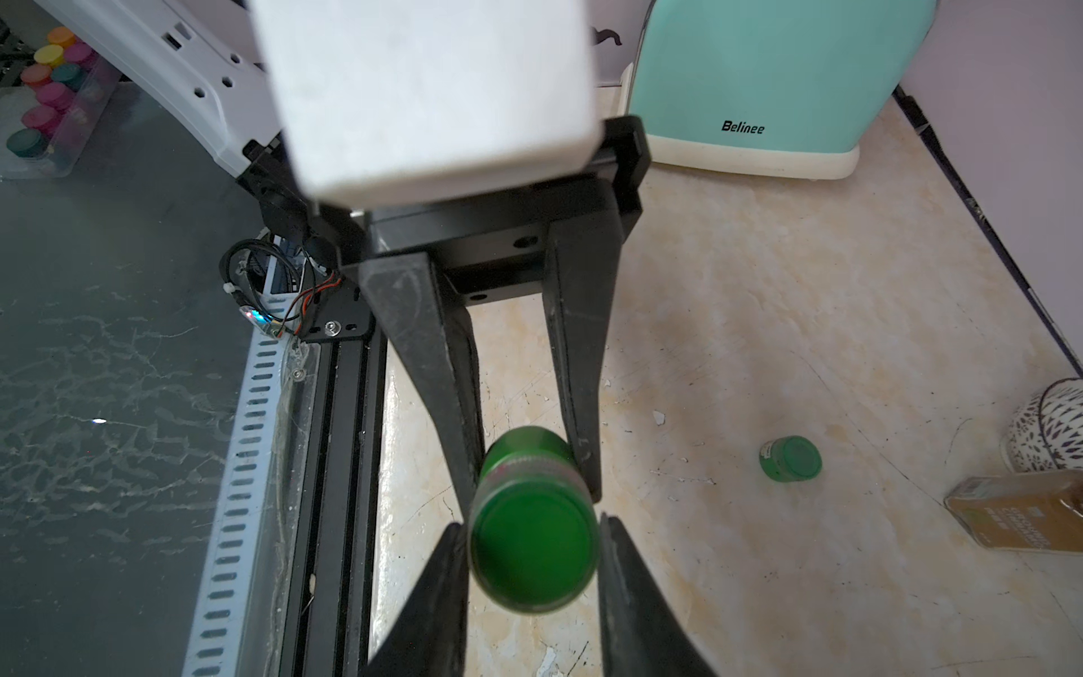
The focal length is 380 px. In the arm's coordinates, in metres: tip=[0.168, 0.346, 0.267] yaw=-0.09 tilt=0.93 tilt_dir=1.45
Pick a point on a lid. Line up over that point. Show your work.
Lid: pixel (802, 461)
Going straight down, the gripper lands at: (530, 542)
Offset right in the image ~ 0.237 m
Offset up in the image ~ 0.054 m
Image right, in the arm's axes = (cos(yaw), sin(yaw)) = (cos(-0.09), sin(-0.09)) = (0.996, -0.090)
Image up, in the arm's axes = (-sin(yaw), cos(yaw)) = (0.090, 0.996)
Move = offset right * image right + offset up * image up = 0.237 * (0.996, -0.090) + 0.054 * (0.090, 0.996) = (0.241, 0.032) m
Target = tip + move = (0.168, 0.346) + (0.241, 0.032) = (0.409, 0.378) m
Length of the move = sqrt(0.241**2 + 0.032**2) = 0.243 m
Lined up to begin with (within 0.02 m)? 0.243 >= 0.02, so no
